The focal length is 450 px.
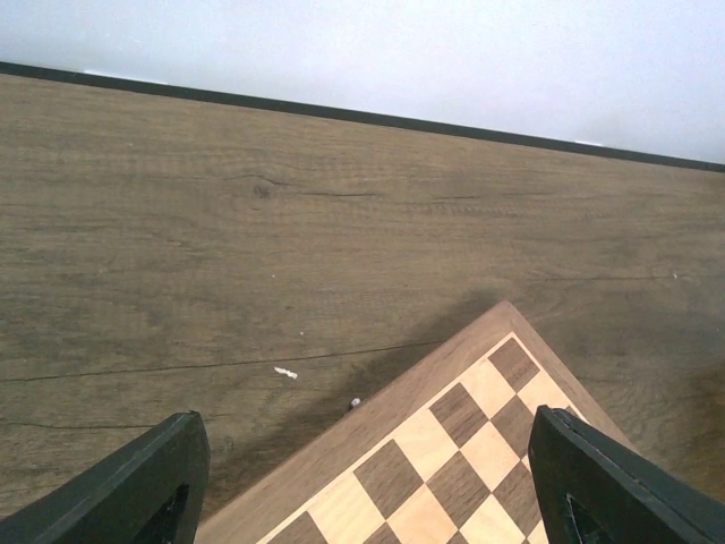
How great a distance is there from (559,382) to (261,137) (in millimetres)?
302

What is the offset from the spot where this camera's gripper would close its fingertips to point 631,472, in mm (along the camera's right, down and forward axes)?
(38, -6, -31)

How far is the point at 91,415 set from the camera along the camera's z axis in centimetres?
23.3

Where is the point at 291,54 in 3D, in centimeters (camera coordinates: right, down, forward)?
(-6.6, -19.4, 38.7)

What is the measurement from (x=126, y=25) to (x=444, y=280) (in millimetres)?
317

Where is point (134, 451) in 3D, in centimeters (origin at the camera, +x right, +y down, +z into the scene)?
(-3.9, 2.9, 7.3)

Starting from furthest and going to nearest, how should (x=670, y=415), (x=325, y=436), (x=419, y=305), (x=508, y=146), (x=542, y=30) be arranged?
(x=508, y=146) > (x=542, y=30) > (x=670, y=415) > (x=419, y=305) > (x=325, y=436)

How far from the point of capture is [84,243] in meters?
0.28

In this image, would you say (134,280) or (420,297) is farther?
(420,297)

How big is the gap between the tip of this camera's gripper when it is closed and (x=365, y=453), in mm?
164

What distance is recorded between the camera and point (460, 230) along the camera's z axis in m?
0.40

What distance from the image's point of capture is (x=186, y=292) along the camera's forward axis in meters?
0.28

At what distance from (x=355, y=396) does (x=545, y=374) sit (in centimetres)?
13.8

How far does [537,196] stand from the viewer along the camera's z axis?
45.6cm

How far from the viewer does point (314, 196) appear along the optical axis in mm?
359

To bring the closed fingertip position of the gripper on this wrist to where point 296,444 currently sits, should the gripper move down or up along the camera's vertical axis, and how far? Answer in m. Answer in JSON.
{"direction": "down", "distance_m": 0.065}

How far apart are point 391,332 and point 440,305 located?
0.05 m

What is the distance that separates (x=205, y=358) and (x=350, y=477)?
11.0 cm

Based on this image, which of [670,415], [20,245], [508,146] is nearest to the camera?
[20,245]

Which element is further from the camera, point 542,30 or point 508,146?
point 508,146

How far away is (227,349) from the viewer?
27.4 centimetres

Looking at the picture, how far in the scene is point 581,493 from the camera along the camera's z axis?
2.91 inches

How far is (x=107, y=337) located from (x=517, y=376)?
10.28 inches

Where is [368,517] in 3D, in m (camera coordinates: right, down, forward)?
(0.001, 0.126, 0.230)

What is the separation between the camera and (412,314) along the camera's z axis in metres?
0.33

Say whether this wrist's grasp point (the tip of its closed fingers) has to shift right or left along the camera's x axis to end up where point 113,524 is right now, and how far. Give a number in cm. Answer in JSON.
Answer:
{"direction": "left", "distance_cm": 3.6}

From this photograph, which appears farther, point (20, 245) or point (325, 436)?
point (20, 245)
